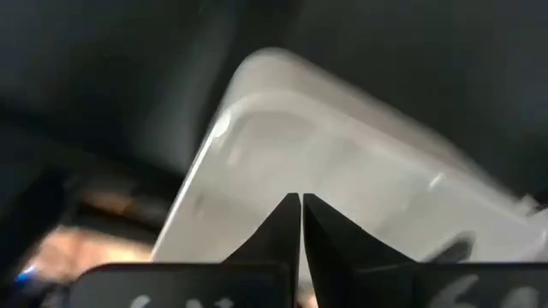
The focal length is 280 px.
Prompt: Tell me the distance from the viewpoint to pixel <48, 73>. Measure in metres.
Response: From the lens, pixel <48, 73> is about 0.166 m away.

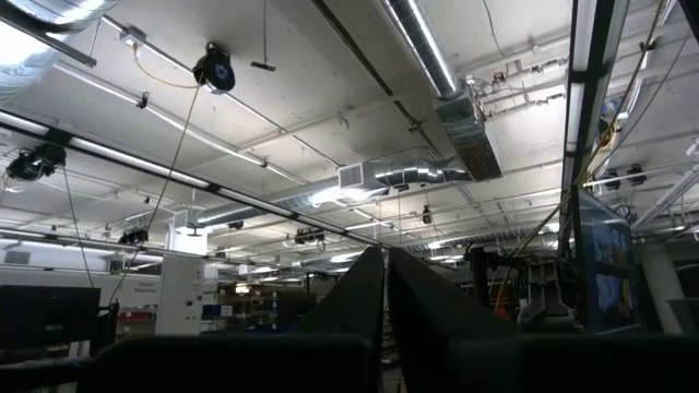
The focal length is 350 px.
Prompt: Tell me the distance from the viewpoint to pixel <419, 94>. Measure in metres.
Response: From the lens, pixel <419, 94> is about 3.065 m away.

